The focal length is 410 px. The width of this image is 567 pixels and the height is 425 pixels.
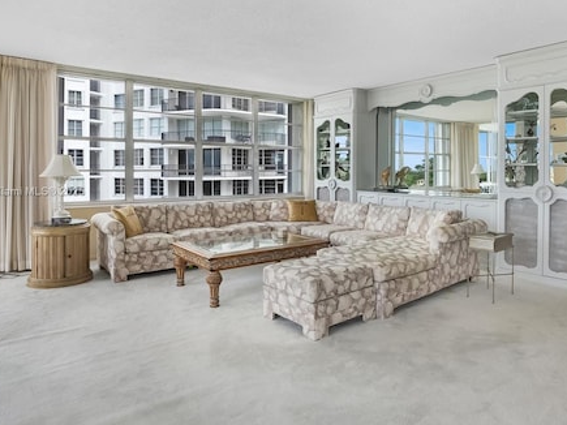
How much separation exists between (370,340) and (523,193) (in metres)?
2.77

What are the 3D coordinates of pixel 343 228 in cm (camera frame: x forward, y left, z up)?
(551, -83, -22)

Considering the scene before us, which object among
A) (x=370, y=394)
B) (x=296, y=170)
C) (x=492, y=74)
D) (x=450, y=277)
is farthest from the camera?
(x=296, y=170)

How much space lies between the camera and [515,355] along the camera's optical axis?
2.52 metres

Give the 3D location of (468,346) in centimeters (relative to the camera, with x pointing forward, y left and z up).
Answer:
(269, -126, -91)

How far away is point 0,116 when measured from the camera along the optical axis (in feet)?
17.1

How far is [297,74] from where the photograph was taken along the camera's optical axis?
218 inches

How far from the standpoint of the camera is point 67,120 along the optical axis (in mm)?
5908

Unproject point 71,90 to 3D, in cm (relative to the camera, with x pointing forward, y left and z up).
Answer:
(591, 286, 168)

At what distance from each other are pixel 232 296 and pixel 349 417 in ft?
7.21

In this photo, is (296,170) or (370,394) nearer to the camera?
(370,394)

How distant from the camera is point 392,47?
4.19 meters

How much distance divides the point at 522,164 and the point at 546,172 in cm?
33

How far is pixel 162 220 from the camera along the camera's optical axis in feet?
18.0

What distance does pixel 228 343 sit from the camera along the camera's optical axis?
2.95 m

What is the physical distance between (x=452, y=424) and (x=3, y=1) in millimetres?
4301

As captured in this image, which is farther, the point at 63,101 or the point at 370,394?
the point at 63,101

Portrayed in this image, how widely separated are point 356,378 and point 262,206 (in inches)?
164

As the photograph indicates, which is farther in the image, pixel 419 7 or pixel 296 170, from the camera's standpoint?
pixel 296 170

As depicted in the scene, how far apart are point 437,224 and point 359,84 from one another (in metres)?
2.98

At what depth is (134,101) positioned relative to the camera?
20.5 feet

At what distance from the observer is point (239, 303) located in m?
3.83

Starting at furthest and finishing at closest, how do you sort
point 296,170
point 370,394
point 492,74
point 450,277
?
point 296,170, point 492,74, point 450,277, point 370,394
